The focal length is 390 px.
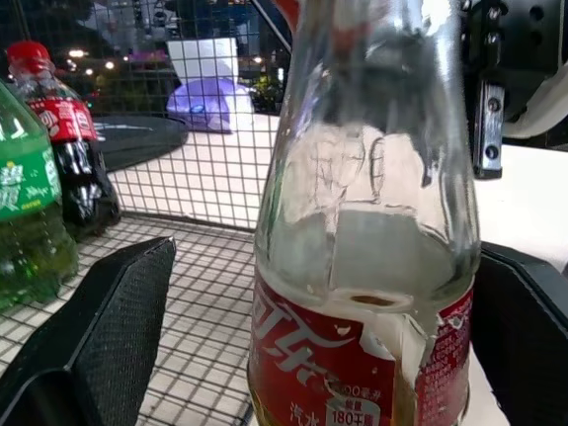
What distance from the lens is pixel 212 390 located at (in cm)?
17.6

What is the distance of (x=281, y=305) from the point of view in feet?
0.248

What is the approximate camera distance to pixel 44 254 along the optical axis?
233 mm

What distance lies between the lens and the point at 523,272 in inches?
2.88

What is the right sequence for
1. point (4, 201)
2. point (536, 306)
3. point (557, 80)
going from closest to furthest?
point (536, 306) < point (557, 80) < point (4, 201)

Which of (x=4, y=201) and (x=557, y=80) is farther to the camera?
(x=4, y=201)

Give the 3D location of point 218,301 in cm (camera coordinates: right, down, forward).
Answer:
(-4.0, 5.4, 23.6)

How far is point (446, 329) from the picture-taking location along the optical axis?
7.0 centimetres

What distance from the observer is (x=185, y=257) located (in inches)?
11.37

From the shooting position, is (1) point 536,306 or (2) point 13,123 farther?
(2) point 13,123

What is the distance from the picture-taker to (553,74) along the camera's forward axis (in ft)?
0.464

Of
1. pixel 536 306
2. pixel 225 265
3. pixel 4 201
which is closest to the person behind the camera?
pixel 536 306

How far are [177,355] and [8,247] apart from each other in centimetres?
11.7

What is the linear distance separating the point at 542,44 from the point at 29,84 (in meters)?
0.322

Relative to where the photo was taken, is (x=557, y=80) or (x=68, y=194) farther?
(x=68, y=194)

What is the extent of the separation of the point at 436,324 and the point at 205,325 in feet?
0.552

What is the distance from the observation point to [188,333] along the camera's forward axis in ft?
0.689

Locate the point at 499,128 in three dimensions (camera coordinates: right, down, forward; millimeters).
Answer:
(79, -31, 144)

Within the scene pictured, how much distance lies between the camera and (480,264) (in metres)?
0.082

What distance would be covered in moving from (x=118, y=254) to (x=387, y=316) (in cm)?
5.4

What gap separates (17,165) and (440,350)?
8.84 inches

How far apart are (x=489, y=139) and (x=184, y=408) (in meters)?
0.164

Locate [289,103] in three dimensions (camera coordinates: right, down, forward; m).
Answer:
(0.001, -0.022, 0.078)
